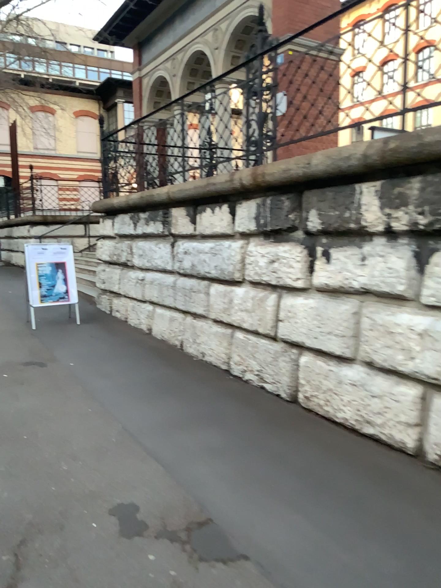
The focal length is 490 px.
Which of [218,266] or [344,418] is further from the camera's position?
[218,266]

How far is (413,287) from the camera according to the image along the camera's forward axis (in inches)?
119

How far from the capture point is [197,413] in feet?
12.4

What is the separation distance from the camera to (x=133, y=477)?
2.83 m

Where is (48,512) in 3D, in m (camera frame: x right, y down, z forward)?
(-0.87, 1.15, 2.49)

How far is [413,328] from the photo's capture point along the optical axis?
297 centimetres

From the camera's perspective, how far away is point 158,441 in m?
3.30

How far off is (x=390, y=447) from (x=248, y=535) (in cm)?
129

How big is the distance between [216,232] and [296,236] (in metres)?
1.23

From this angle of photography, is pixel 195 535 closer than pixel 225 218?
Yes

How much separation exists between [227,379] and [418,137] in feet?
9.02

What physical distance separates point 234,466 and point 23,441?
4.78 ft

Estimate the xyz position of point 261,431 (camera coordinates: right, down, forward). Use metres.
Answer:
(0.30, 1.02, 3.45)

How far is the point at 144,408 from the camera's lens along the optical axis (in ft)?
12.6

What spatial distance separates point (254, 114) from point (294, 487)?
10.4ft

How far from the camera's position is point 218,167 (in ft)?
16.1

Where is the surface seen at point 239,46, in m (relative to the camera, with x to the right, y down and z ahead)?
(0.19, -2.32, 4.68)

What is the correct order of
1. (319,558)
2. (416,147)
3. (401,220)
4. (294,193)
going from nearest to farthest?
1. (319,558)
2. (416,147)
3. (401,220)
4. (294,193)

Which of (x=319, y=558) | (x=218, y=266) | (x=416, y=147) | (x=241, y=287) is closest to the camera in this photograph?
(x=319, y=558)

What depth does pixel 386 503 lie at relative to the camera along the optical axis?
2535 mm

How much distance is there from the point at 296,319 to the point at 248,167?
1.50 m

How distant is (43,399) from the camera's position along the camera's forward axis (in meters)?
4.00

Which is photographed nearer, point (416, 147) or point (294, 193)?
point (416, 147)
